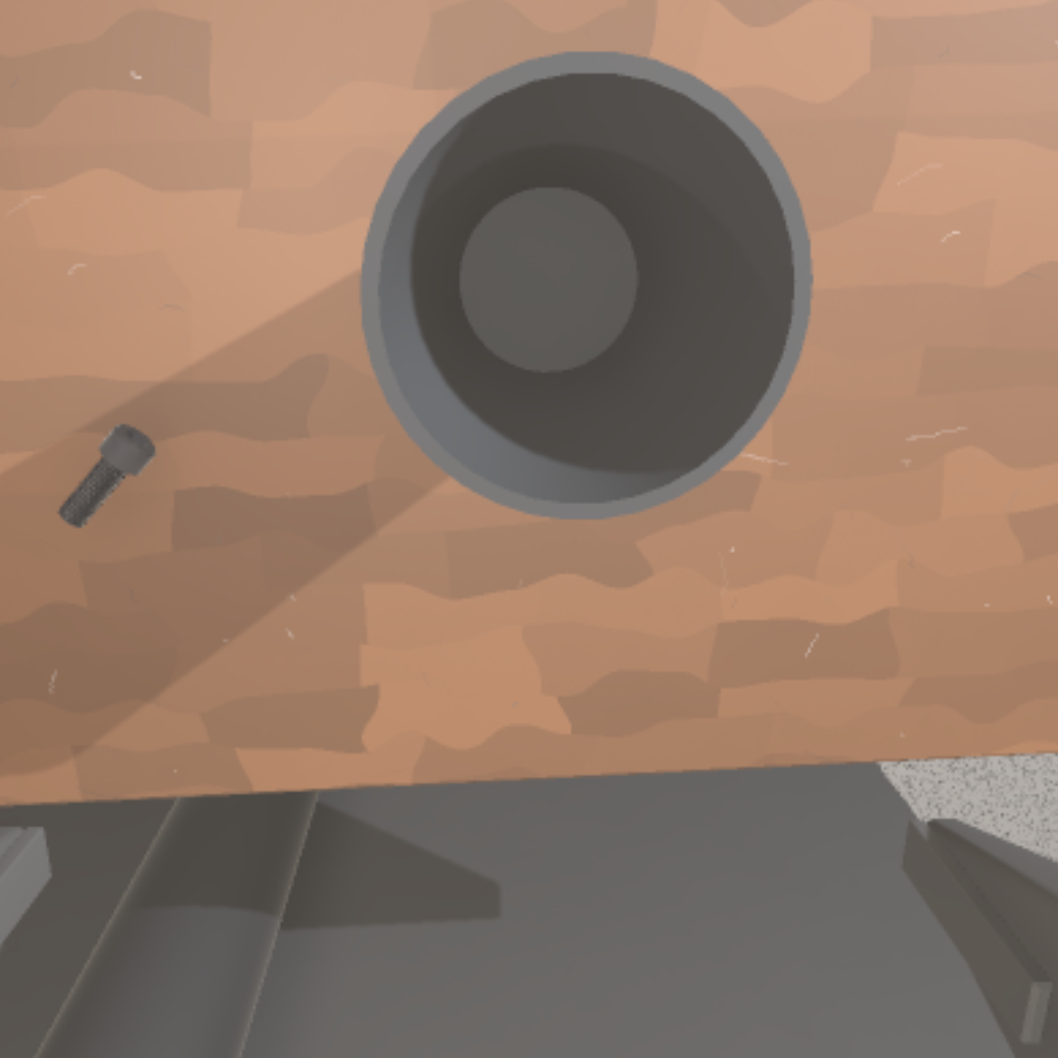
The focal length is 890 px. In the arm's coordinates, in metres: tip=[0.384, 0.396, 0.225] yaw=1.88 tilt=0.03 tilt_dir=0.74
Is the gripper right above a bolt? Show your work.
Bolt: pixel (107, 474)
Going straight down, the gripper lands at: (481, 509)
Offset right in the image: about -0.100 m
Offset up in the image: about 0.013 m
Image right, in the arm's axes = (cos(yaw), sin(yaw)) = (cos(1.88), sin(1.88)) = (-0.304, 0.953)
Image up, in the arm's axes = (-sin(yaw), cos(yaw)) = (-0.953, -0.304)
Move = offset right * image right + offset up * image up = -0.100 * (-0.304, 0.953) + 0.013 * (-0.953, -0.304) = (0.018, -0.099) m
Goal = tip + move = (0.384, 0.396) + (0.018, -0.099) = (0.402, 0.297) m
Length of the move = sqrt(0.018^2 + (-0.099)^2) = 0.101 m
Lined up (within 0.02 m)? 0.101 >= 0.02, so no
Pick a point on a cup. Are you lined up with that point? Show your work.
Cup: pixel (586, 284)
Going straight down, the gripper lands at: (481, 509)
Offset right in the image: about 0.028 m
Offset up in the image: about 0.062 m
Image right, in the arm's axes = (cos(yaw), sin(yaw)) = (cos(1.88), sin(1.88)) = (-0.304, 0.953)
Image up, in the arm's axes = (-sin(yaw), cos(yaw)) = (-0.953, -0.304)
Move = offset right * image right + offset up * image up = 0.028 * (-0.304, 0.953) + 0.062 * (-0.953, -0.304) = (-0.068, 0.008) m
Goal = tip + move = (0.384, 0.396) + (-0.068, 0.008) = (0.316, 0.404) m
Length of the move = sqrt((-0.068)^2 + 0.008^2) = 0.068 m
Lined up (within 0.02 m)? 0.068 >= 0.02, so no
